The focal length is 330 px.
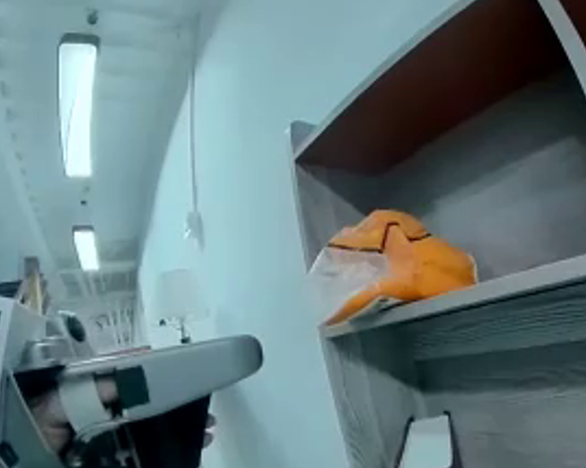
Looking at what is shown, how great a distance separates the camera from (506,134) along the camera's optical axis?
0.305 m

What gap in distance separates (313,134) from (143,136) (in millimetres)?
2738

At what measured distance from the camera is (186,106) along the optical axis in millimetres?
1794

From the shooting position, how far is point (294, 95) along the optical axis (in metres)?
0.751

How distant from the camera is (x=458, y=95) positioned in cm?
31.4

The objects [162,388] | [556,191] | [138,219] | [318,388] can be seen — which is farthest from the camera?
[138,219]

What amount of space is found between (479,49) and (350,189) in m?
0.234

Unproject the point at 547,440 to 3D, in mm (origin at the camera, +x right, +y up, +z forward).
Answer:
(242, -195, 212)

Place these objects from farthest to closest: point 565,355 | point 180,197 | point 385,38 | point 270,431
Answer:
point 180,197, point 270,431, point 385,38, point 565,355

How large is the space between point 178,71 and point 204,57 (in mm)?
704

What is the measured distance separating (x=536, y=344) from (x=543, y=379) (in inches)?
1.46

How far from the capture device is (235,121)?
3.575 feet

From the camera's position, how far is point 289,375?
2.363ft

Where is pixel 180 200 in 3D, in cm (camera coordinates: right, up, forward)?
(-55.5, 17.6, 176.1)

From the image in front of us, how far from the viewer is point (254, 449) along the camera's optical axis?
95.1 cm

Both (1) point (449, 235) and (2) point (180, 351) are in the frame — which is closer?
(2) point (180, 351)

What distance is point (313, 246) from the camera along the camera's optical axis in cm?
38.9

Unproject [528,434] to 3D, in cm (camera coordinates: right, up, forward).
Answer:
(23.1, -19.7, 23.2)

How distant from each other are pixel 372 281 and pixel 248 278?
0.685 metres

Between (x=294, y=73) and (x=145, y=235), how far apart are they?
297.8 centimetres

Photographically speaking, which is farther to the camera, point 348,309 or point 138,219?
point 138,219

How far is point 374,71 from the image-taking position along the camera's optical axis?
0.988ft
